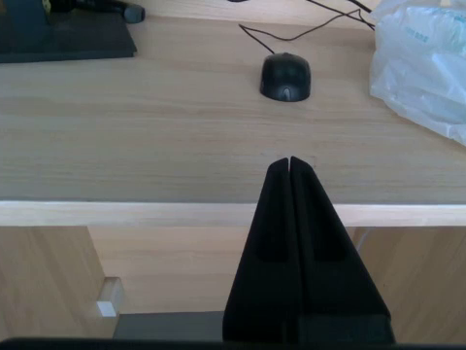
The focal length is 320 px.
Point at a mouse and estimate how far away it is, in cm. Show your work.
Pixel: (284, 81)
Edges: (262, 77), (310, 77)
Size in the image = 310 - 262 = 48 px
True size ≈ 4.9 cm
Distance = focal length * true size / size in the image = 320 * 4.9 / 48 = 32.7 cm
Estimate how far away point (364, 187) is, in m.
0.208
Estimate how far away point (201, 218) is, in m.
0.191
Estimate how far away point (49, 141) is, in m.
0.221
